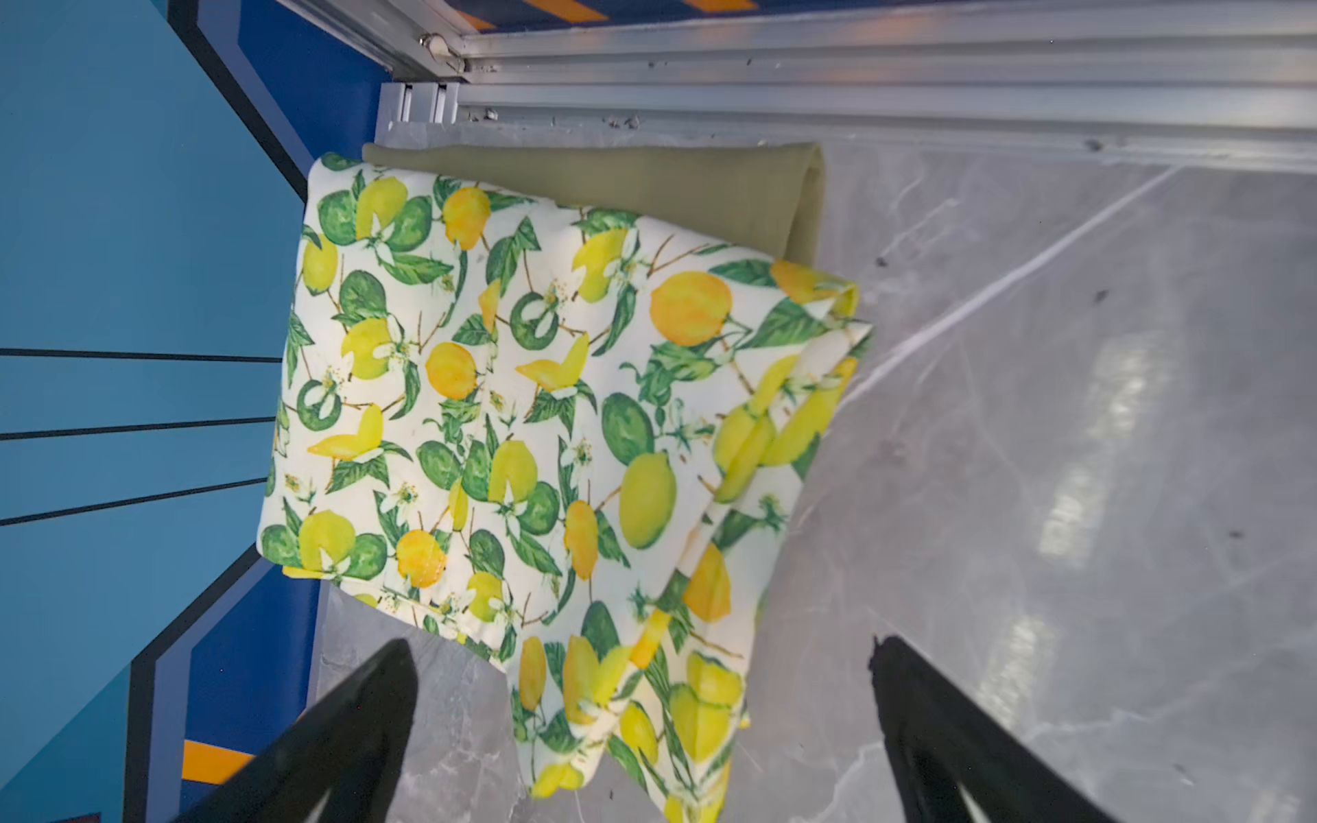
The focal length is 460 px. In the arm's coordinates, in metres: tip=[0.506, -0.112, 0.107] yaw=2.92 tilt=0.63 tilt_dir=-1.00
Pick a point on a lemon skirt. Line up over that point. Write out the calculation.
Lemon skirt: at (534, 427)
Spot straight below the gripper: (706, 596)
Gap right in the picture ~ -0.070 m
Gap up in the picture ~ 0.039 m
Picture right, in the arm's axes = (cos(yaw), sin(yaw)) = (cos(2.92), sin(2.92)) = (-0.976, 0.220)
Picture up, in the arm's axes = (-sin(yaw), cos(yaw)) = (-0.220, -0.976)
Move = gap right * picture right + gap up * picture up = -0.070 * (-0.976, 0.220) + 0.039 * (-0.220, -0.976) = (0.060, -0.053) m
Target = tip + move = (0.506, -0.112) + (0.060, -0.053) = (0.566, -0.165) m
Length of the move = sqrt(0.060**2 + (-0.053)**2) = 0.080 m
Lined up to begin with (within 0.02 m)? 0.080 >= 0.02, so no
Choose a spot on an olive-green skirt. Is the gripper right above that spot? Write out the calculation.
Olive-green skirt: at (643, 177)
Spot straight below the gripper: (706, 596)
Gap right in the picture ~ -0.038 m
Gap up in the picture ~ 0.125 m
Picture right, in the arm's axes = (cos(yaw), sin(yaw)) = (cos(2.92), sin(2.92)) = (-0.976, 0.220)
Picture up, in the arm's axes = (-sin(yaw), cos(yaw)) = (-0.220, -0.976)
Move = gap right * picture right + gap up * picture up = -0.038 * (-0.976, 0.220) + 0.125 * (-0.220, -0.976) = (0.010, -0.130) m
Target = tip + move = (0.506, -0.112) + (0.010, -0.130) = (0.516, -0.242) m
Length of the move = sqrt(0.010**2 + (-0.130)**2) = 0.130 m
Lined up (within 0.02 m)? 0.130 >= 0.02, so no
